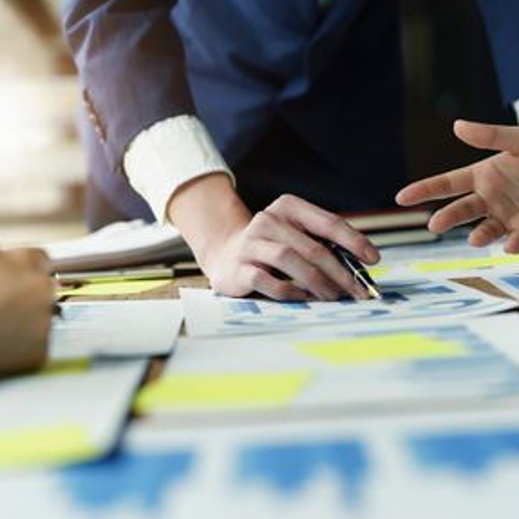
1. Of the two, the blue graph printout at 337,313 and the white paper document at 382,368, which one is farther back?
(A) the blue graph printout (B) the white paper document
(A)
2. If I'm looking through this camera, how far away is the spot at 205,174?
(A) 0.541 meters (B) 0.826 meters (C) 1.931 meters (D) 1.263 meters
(D)
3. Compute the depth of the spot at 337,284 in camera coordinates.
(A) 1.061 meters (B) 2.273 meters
(A)
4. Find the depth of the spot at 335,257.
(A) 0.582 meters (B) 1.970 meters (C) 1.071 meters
(C)
